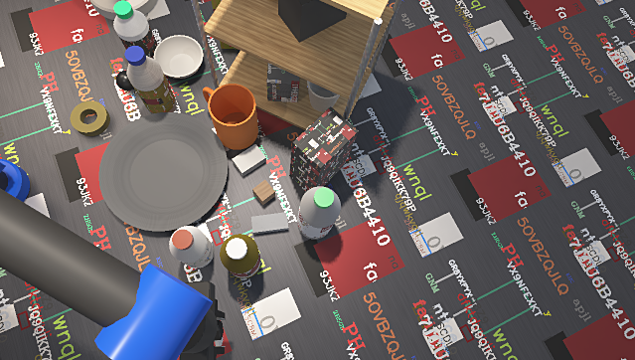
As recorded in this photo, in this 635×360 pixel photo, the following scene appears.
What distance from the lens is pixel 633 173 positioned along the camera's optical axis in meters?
0.928

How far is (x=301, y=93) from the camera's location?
906mm

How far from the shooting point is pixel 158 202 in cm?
81.9

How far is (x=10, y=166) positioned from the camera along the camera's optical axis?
78.4cm

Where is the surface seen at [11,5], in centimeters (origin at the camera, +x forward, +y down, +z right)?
(91.8, -36.7, -64.5)

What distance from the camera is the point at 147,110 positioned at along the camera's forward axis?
87.5 cm

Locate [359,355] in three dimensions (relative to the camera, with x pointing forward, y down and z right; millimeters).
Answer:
(776, 306, 72)

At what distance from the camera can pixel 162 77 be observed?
2.541ft

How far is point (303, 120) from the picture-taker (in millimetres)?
888

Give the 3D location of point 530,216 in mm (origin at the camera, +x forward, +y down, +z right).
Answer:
(879, 72, 421)

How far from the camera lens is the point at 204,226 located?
81.8cm

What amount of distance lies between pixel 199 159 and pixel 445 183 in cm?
48.8

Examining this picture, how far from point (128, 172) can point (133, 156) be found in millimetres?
32

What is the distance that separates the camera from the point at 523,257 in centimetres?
85.4
